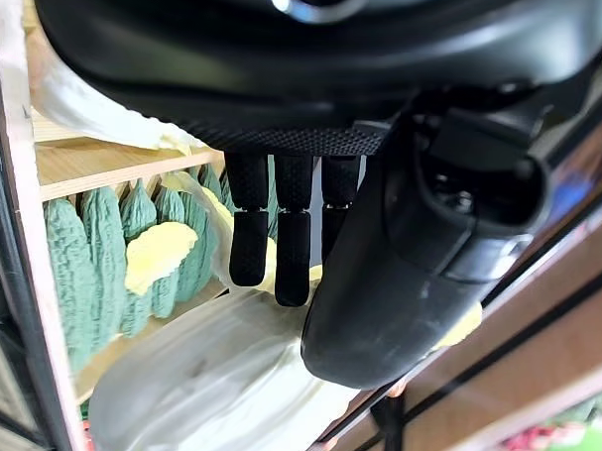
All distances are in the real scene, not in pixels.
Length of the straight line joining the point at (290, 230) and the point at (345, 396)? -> 3.0 inches
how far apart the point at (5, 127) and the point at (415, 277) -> 10.7 inches
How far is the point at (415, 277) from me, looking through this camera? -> 2.3 inches
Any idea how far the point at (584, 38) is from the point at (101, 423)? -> 6.2 inches
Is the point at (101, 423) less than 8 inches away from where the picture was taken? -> yes
